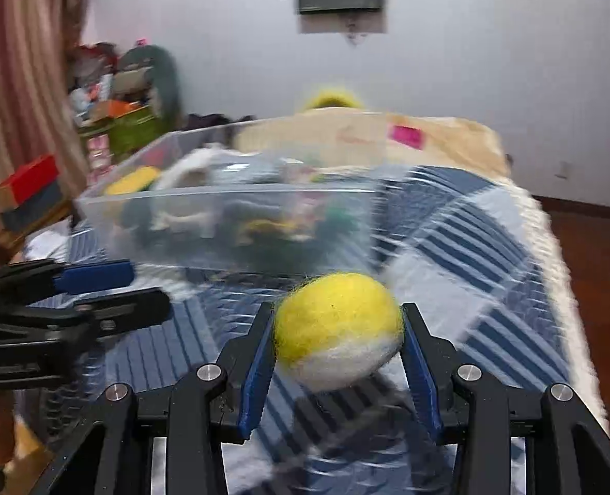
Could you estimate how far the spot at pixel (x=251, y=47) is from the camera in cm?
roughly 139.0 centimeters
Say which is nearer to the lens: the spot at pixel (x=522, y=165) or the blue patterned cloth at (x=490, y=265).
the blue patterned cloth at (x=490, y=265)
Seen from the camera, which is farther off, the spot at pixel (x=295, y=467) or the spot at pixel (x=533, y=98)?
the spot at pixel (x=533, y=98)
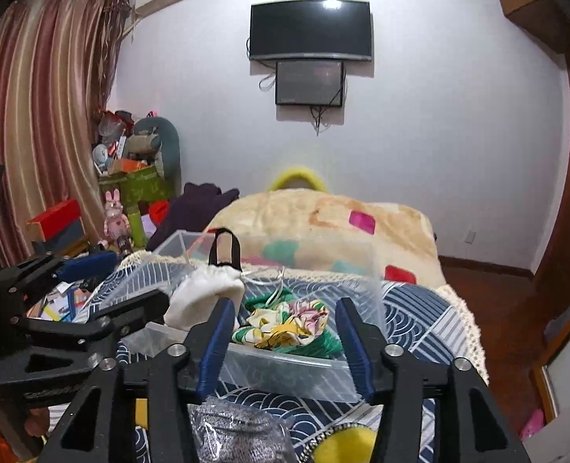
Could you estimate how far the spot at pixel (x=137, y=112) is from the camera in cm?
roughly 156.1 centimeters
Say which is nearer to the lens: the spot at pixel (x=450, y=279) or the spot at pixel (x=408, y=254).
the spot at pixel (x=408, y=254)
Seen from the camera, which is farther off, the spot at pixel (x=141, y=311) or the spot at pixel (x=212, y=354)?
the spot at pixel (x=141, y=311)
